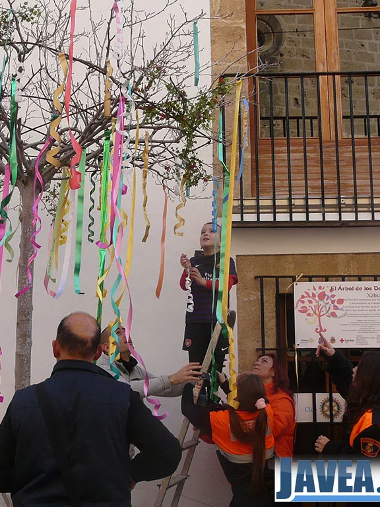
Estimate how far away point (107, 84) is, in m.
3.945
